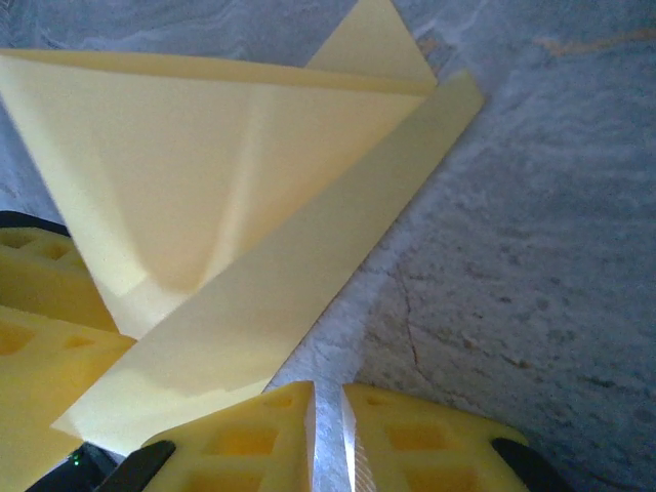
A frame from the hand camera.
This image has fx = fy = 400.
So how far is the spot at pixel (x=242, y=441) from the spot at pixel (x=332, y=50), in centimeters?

Somewhere around 6.9 centimeters.

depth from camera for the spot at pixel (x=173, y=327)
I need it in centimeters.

I'd estimate 9.3 centimeters.

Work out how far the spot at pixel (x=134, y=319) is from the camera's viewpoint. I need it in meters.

About 0.107 meters from the camera.

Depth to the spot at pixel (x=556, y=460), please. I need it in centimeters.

I'd say 6.3 centimeters.

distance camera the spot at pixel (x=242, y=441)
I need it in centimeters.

Depth: 7.2 centimeters.

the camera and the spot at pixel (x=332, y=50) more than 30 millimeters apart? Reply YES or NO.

YES

